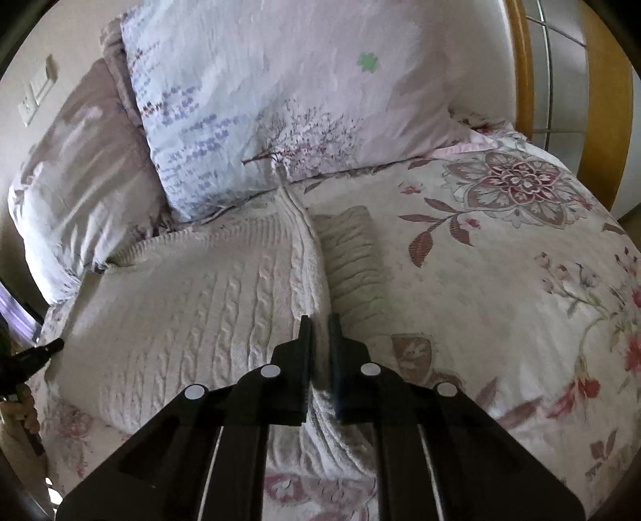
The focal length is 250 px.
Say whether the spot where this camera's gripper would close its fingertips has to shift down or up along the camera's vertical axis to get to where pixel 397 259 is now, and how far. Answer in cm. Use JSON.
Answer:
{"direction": "up", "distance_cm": 3.7}

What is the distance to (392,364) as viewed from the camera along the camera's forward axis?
124mm

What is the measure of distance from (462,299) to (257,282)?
14.8 centimetres

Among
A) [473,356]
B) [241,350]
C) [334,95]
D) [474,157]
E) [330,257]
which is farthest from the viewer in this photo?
[474,157]

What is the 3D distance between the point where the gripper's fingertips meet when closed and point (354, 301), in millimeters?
33

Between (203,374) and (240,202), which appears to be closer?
(203,374)

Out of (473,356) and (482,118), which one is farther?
(482,118)

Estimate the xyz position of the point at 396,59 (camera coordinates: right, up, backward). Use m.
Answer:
(0.079, 0.207, -0.182)

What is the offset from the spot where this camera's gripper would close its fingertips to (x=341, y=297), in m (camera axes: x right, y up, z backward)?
(0.013, 0.013, -0.025)

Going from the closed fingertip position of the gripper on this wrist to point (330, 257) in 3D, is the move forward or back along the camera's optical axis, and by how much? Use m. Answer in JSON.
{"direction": "forward", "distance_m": 0.049}

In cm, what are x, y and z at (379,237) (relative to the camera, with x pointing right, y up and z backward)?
(5.0, 2.0, -20.0)

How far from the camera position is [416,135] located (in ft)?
0.790

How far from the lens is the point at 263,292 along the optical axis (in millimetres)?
173

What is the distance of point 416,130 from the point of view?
0.777 ft

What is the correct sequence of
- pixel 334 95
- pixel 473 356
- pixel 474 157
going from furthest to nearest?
pixel 474 157
pixel 334 95
pixel 473 356

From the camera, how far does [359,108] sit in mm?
215

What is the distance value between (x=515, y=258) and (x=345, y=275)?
0.439 ft

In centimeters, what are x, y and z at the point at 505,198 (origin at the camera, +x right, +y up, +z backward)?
(18.4, 6.1, -18.9)

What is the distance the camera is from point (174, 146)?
24.1 centimetres

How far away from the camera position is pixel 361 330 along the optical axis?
0.453ft

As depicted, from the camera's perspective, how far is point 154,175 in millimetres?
285

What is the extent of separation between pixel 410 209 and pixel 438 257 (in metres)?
0.063

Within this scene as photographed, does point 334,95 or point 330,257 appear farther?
point 334,95

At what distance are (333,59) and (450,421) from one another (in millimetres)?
276

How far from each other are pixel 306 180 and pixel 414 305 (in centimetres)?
21.7

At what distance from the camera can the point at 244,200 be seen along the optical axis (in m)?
0.308

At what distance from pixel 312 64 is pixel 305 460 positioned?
0.996 feet
